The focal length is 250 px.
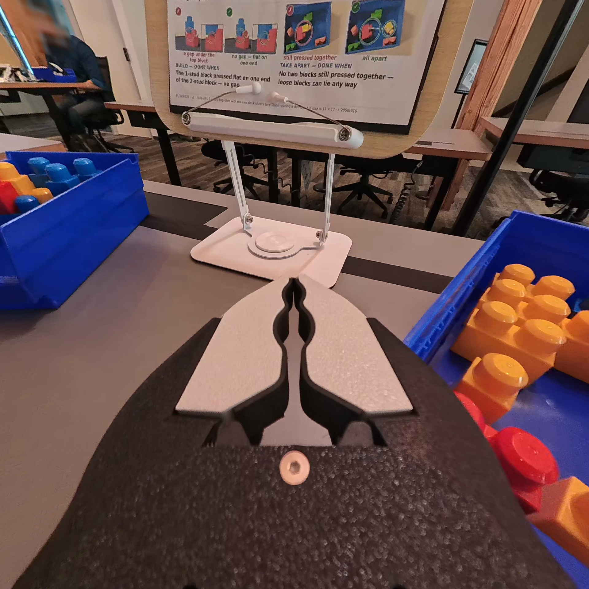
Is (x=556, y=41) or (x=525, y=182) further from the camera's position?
(x=525, y=182)

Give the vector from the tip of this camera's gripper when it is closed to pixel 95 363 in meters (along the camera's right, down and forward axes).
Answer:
(-0.187, 0.074, 0.087)

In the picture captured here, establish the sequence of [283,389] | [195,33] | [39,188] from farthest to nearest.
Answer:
[39,188], [195,33], [283,389]

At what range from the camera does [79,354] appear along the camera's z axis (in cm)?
23.9

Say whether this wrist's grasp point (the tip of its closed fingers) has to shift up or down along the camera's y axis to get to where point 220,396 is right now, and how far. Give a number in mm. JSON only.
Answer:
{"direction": "down", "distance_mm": 36}

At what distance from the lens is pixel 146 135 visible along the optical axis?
4.603m

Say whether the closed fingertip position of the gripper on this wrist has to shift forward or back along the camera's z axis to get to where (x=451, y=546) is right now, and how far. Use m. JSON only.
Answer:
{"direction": "back", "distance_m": 0.104}

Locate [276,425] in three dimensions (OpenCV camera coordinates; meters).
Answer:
(-0.014, 0.103, 0.195)

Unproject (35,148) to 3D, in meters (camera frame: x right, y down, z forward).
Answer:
(-0.628, -0.355, 0.600)

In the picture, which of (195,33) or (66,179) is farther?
(66,179)

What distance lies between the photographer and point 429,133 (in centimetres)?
156.6

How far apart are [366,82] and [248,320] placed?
26.1 cm

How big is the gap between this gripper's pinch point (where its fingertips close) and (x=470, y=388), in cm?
15.6

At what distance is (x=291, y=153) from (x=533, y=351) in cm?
170.6

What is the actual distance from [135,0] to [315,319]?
599.8cm

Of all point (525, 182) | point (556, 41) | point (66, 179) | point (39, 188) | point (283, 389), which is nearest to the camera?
point (283, 389)

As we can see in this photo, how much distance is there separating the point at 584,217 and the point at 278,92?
8.045 ft

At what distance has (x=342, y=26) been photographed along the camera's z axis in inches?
8.82

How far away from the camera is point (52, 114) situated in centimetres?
242.8

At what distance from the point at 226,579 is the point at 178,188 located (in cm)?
68.5

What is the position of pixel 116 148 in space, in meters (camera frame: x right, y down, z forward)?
(-2.470, -2.019, 3.427)

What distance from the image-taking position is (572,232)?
253 millimetres

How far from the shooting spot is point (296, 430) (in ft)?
0.632

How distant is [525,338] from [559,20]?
4.287ft

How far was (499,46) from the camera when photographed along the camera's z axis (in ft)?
5.348

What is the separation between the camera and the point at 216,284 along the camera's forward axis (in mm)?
326

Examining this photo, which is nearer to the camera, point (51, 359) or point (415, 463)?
point (415, 463)
